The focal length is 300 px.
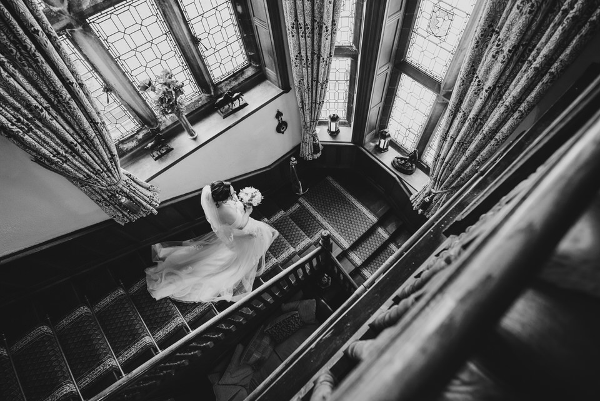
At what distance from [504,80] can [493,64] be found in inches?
5.2

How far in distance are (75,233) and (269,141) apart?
238 cm

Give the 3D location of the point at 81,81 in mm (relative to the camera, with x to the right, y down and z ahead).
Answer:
(-1571, -854, 2129)

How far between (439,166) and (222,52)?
8.49ft

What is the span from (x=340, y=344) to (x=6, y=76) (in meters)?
2.53

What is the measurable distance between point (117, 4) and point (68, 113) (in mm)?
1000

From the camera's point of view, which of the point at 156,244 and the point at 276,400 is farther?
the point at 156,244

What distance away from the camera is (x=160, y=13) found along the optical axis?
2.63 metres

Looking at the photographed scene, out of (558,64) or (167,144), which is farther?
(167,144)

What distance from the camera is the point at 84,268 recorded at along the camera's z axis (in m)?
3.25

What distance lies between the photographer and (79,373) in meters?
2.64

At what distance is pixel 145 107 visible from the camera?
305cm

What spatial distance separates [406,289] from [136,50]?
2.95m

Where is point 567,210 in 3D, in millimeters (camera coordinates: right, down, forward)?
(371, 14, 412)

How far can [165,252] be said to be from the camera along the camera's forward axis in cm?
337

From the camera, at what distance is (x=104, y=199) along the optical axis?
274cm

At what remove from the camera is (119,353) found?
281cm

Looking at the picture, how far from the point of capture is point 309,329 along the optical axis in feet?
11.7

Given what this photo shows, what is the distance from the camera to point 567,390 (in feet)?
1.59

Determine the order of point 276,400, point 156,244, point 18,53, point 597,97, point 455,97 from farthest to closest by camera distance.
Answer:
point 156,244, point 455,97, point 18,53, point 276,400, point 597,97

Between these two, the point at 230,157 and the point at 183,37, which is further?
the point at 230,157

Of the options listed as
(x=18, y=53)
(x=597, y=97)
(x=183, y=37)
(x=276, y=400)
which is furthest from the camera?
(x=183, y=37)

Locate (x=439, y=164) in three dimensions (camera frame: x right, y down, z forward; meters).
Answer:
(1.38, -0.36, 2.93)
